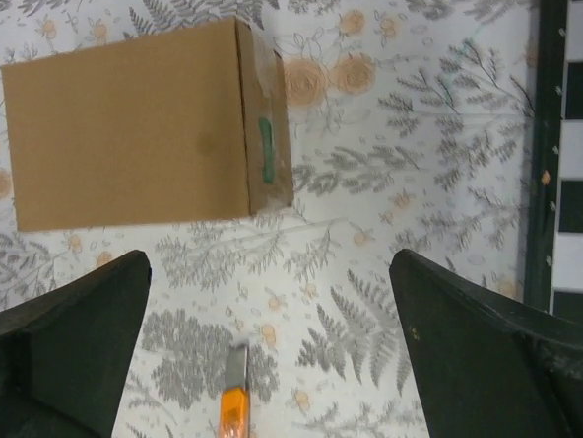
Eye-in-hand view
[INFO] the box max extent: 0.194 meters
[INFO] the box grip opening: 0.113 meters
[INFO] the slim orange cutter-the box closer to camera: The box
